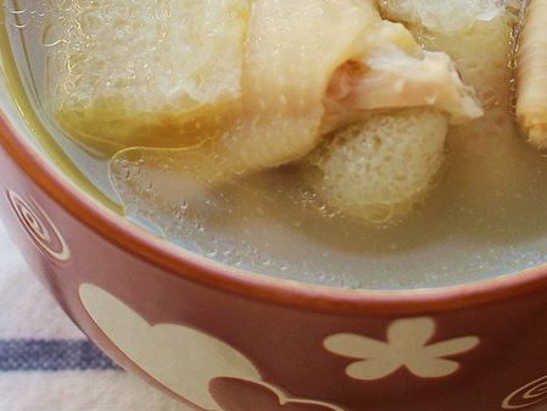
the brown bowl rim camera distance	27 centimeters
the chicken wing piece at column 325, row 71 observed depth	30 centimeters
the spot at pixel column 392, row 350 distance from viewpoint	28 centimeters
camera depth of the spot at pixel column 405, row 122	30 centimeters
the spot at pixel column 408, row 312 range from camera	27 centimeters
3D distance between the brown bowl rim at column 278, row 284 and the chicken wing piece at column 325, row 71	4 centimeters
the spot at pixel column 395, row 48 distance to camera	30 centimeters
